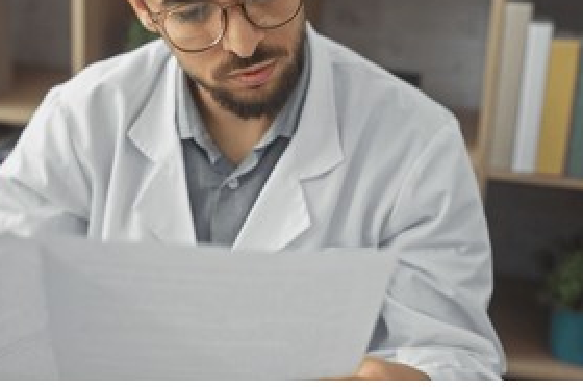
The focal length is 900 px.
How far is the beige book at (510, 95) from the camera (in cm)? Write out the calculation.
Opposite edges: (519, 0), (502, 171)
Real span ≈ 31.2 cm
Span in the image = √((519 - 502)² + (171 - 0)²) = 172 px
Distance from the camera = focal length · real span / span in the image = 900 · 31.2 / 172 = 163.3 cm
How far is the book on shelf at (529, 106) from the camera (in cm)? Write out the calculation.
Opposite edges: (541, 20), (521, 173)
Real span ≈ 28.1 cm
Span in the image = √((541 - 521)² + (173 - 20)²) = 154 px
Distance from the camera = focal length · real span / span in the image = 900 · 28.1 / 154 = 164.2 cm
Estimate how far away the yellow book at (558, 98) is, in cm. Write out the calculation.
Opposite edges: (566, 38), (550, 175)
Real span ≈ 25.1 cm
Span in the image = √((566 - 550)² + (175 - 38)²) = 138 px
Distance from the camera = focal length · real span / span in the image = 900 · 25.1 / 138 = 163.7 cm
